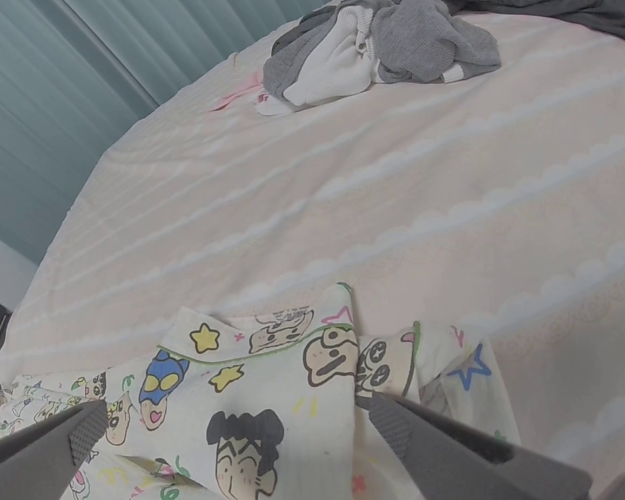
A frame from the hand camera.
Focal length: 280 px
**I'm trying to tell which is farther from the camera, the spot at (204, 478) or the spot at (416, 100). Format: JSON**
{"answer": "spot at (416, 100)"}

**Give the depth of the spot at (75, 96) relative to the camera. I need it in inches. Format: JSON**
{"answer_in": 38.7}

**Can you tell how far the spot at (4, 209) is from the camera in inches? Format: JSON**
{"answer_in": 44.5}

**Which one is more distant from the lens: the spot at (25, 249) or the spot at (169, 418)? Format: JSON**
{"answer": "spot at (25, 249)"}

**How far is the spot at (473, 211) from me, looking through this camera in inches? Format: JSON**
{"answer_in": 7.7}

